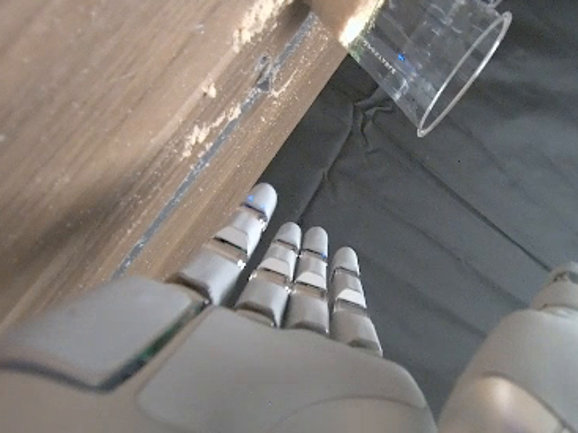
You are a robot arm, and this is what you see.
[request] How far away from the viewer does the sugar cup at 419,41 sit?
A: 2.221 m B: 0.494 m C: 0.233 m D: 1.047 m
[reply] C
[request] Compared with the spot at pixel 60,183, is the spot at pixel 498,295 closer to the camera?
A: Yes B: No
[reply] B
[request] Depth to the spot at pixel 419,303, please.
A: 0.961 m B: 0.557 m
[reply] B
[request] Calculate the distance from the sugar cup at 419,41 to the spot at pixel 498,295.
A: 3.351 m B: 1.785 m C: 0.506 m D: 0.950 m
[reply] C
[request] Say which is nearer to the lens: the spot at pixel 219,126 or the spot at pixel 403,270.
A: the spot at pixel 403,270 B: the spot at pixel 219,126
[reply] B
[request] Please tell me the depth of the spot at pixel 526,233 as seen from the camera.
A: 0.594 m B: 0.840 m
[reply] A
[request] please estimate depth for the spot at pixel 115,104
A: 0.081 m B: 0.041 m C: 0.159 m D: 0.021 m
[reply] C
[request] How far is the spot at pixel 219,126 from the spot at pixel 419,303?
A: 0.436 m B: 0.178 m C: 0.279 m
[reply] A
